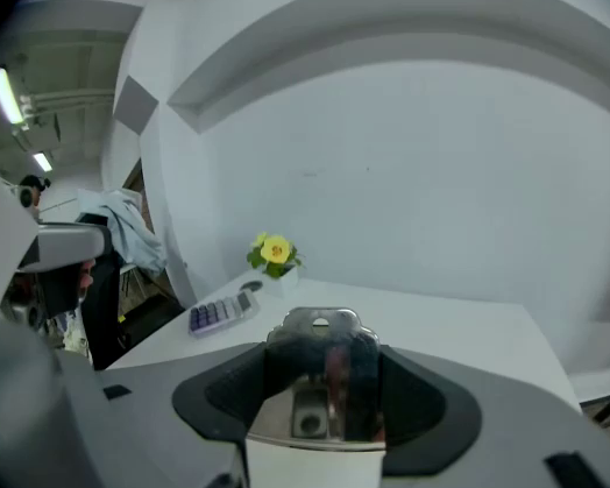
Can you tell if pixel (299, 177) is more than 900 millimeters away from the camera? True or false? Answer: false
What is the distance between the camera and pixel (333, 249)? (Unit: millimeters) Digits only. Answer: 553
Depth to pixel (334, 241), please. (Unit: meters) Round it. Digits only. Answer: 0.54
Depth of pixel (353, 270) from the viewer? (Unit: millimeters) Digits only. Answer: 537
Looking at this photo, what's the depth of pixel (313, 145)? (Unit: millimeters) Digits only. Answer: 483
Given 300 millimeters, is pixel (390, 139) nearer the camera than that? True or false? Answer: false
